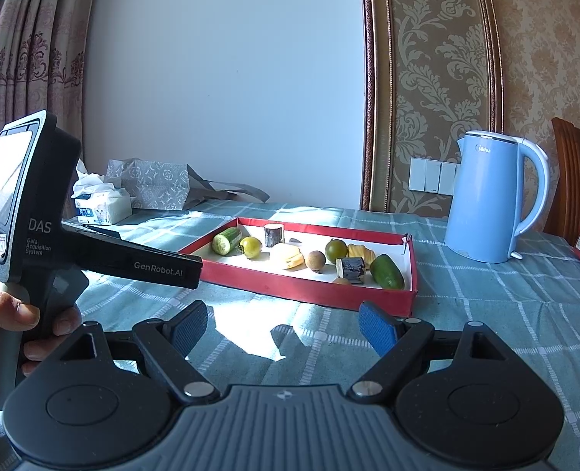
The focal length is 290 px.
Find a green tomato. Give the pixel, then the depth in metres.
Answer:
(251, 246), 0.429 metres

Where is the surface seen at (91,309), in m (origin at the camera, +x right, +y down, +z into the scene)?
(-0.250, 0.094, 0.290)

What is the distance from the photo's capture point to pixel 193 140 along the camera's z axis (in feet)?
3.089

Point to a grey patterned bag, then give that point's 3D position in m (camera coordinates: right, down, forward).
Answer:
[156, 186], at (-0.345, -0.127, 0.680)

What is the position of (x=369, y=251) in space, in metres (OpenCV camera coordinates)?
(0.121, 0.024, 0.425)

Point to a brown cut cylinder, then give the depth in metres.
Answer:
[274,235], 0.474 metres

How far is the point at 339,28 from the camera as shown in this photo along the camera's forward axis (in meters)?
0.676

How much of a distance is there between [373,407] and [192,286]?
6.24 inches

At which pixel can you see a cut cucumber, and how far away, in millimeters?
(227,241), 446 millimeters

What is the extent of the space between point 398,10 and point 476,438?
89.9 cm

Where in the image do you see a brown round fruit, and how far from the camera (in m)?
(315, 260), 0.401 m

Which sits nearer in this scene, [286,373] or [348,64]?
[286,373]

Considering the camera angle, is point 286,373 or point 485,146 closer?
point 286,373

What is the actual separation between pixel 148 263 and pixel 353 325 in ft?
0.733

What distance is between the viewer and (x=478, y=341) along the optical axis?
76 mm

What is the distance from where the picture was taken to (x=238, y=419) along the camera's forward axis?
0.155 ft

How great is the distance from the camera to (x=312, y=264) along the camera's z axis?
15.82 inches

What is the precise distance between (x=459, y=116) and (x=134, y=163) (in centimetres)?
89.8

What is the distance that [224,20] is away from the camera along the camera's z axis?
76.3 cm

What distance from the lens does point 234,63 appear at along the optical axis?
0.817 m

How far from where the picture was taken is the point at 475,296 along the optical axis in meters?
0.336

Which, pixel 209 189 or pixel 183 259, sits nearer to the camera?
pixel 183 259

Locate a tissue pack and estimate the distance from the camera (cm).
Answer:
(102,207), 57.6 cm
